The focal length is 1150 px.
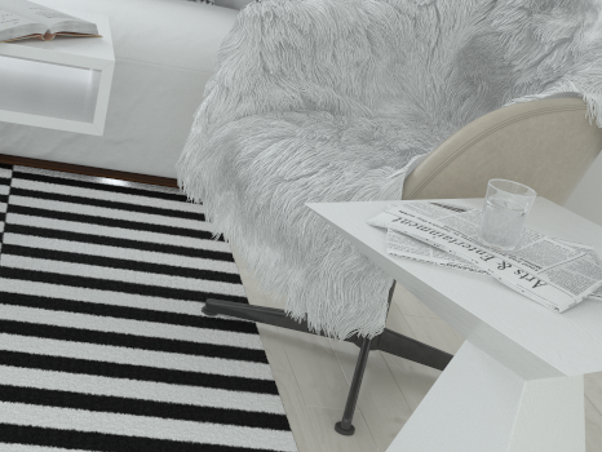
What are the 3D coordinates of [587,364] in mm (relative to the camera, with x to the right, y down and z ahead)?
(327, 159, 1340)

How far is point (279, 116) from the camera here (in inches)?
89.5

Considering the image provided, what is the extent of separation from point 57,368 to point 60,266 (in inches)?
18.6

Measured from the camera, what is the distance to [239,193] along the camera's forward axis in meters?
2.19

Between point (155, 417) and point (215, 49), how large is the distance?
1.32 meters

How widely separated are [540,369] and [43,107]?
1.31 m

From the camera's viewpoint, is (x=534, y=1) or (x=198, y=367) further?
(x=534, y=1)

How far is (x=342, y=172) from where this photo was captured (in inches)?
79.7

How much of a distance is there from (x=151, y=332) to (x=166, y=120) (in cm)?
88

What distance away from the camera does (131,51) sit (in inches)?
118

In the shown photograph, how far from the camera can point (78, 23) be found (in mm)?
2373

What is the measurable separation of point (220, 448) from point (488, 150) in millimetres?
681

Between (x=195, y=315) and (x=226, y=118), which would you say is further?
(x=195, y=315)

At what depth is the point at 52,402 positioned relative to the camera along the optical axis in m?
1.99

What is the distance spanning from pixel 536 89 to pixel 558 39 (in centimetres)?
11

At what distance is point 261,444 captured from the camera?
202cm

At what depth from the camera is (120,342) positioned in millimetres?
2261

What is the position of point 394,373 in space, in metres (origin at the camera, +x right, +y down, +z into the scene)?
(0.19, 0.31, 2.41)

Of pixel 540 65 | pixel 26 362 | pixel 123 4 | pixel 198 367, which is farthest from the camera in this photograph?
pixel 123 4

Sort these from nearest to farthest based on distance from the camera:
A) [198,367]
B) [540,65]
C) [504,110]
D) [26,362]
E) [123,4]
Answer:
[504,110], [26,362], [198,367], [540,65], [123,4]

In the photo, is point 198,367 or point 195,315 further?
point 195,315

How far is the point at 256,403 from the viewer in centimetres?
216

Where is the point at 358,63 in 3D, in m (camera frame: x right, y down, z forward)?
(0.12, -0.34, 2.44)
